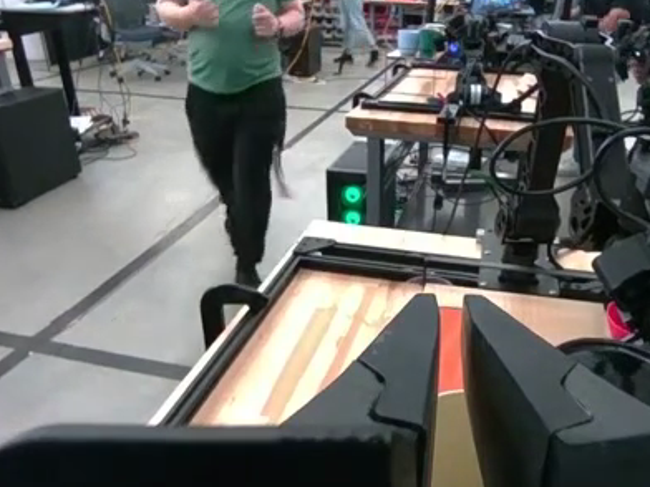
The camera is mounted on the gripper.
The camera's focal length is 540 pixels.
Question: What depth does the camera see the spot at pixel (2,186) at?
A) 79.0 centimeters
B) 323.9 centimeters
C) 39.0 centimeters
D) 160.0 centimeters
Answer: B)

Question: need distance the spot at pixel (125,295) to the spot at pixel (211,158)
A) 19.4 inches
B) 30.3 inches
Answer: B)

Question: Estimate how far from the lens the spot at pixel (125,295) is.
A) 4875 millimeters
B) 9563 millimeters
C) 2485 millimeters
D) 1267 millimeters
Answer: C)

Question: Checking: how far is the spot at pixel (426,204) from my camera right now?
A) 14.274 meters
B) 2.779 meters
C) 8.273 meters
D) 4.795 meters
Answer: B)

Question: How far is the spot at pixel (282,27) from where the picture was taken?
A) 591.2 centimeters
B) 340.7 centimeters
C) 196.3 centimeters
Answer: C)

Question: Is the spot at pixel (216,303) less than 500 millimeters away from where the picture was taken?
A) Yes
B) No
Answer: B)

